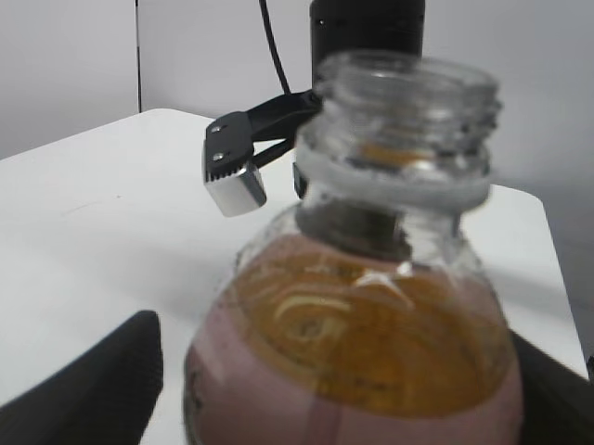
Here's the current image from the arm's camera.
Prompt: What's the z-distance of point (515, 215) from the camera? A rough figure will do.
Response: Roughly 0.53 m from the viewpoint.

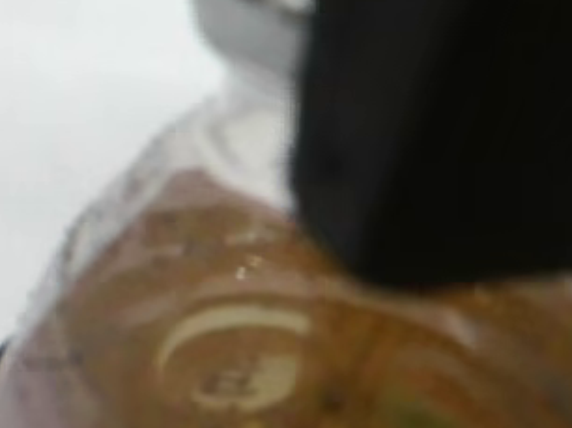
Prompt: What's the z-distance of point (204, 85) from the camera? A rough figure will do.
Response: Roughly 0.47 m from the viewpoint.

